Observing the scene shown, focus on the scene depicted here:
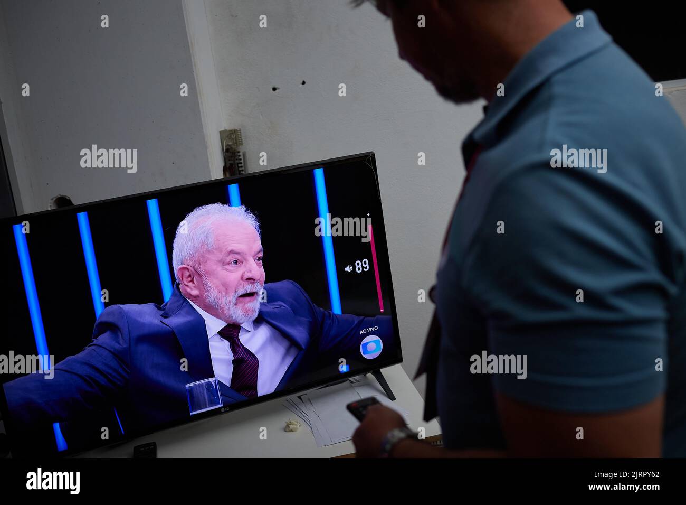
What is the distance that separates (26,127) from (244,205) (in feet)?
3.23

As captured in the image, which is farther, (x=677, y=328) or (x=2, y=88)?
(x=2, y=88)

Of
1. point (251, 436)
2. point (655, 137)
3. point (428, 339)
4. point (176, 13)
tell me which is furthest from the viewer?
point (176, 13)

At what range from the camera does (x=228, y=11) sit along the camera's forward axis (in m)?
1.62

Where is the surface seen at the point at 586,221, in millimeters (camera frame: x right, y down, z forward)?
(182, -23, 382)

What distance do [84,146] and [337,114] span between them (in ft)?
2.68

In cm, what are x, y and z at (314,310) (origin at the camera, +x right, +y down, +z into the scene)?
(-7, 14, 125)

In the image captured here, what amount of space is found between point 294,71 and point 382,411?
1.27 metres

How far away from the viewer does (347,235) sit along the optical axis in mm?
1247

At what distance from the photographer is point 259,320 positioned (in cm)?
120

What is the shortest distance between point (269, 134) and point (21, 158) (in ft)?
2.64

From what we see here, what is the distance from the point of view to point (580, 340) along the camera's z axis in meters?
0.39

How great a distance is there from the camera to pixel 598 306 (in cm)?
38

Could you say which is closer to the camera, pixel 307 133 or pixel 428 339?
pixel 428 339

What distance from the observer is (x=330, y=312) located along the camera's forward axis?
4.13 ft

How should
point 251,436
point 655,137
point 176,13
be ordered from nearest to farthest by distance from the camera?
point 655,137
point 251,436
point 176,13

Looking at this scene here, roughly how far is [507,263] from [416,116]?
1.36 m

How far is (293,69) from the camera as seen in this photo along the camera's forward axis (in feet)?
5.40

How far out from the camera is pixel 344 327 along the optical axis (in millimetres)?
1275

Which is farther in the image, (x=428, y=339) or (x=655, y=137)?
(x=428, y=339)

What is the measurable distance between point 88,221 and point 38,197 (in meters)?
0.78

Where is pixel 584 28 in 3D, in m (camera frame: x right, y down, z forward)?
(0.22, -0.20, 0.46)

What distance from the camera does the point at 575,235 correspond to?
380 millimetres
